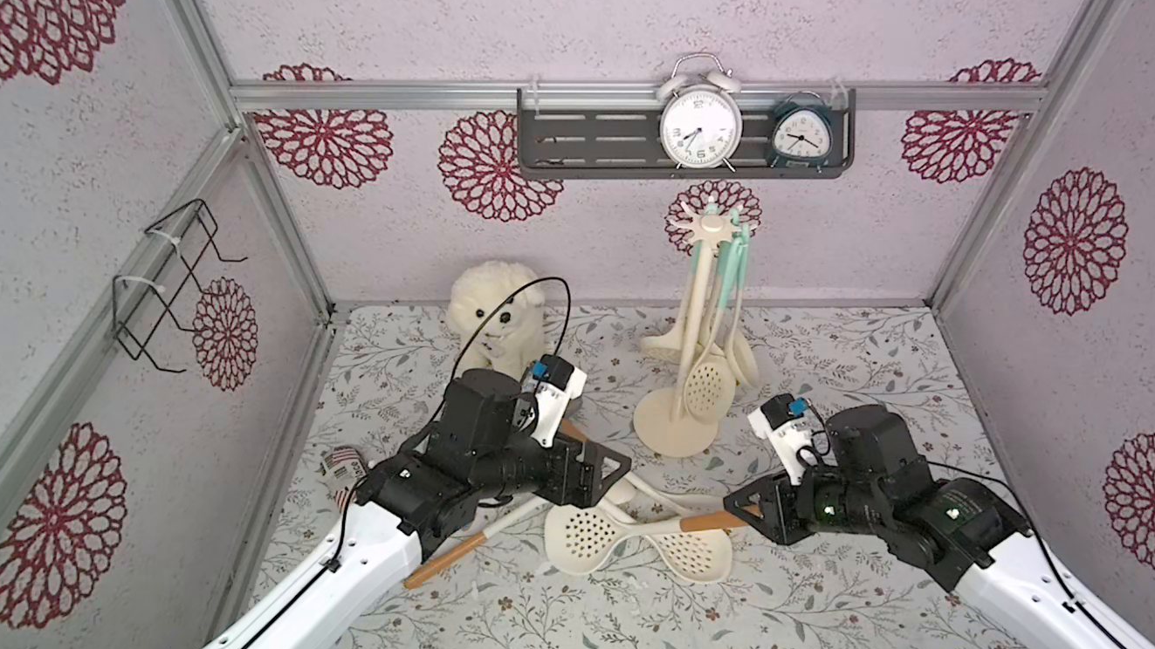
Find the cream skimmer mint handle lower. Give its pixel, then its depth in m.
(745, 358), 1.015 m
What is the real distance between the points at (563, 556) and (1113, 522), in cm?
74.2
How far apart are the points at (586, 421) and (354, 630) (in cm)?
45.1
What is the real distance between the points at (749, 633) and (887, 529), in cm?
37.3
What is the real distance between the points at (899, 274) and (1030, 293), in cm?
24.4
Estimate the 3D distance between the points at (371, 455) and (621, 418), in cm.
40.4
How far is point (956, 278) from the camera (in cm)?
120.9
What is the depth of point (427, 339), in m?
1.190
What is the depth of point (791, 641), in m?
0.851
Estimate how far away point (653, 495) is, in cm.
95.3
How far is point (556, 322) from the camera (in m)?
1.214
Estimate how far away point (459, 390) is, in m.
0.571
